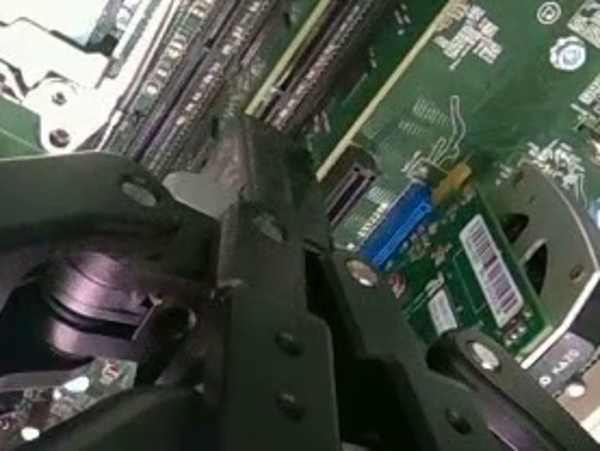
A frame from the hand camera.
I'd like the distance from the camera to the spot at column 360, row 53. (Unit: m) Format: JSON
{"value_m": 0.199}
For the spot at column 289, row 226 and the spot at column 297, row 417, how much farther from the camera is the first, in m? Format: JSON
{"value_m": 0.047}
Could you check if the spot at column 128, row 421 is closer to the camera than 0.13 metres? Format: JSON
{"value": true}
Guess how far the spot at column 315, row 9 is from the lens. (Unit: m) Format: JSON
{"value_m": 0.195}
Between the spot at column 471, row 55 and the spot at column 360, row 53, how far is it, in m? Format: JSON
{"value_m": 0.028}
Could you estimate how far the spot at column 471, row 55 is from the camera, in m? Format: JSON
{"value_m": 0.208}
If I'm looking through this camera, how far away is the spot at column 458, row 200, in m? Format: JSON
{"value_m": 0.208}
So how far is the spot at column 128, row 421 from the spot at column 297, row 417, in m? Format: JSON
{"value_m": 0.017}
